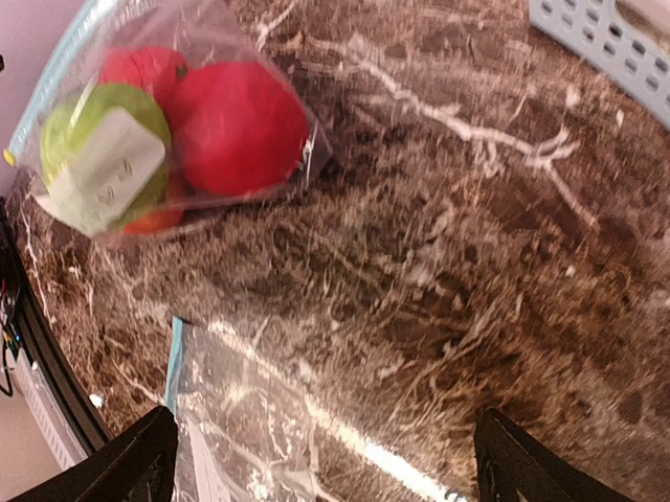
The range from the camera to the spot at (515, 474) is 7.0 centimeters.
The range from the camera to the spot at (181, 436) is 21.5 centimeters.
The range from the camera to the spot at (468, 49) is 18.7 centimeters.
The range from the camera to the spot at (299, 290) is 20.1 centimeters.
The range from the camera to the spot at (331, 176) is 20.7 centimeters.
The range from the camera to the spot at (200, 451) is 20.7 centimeters.
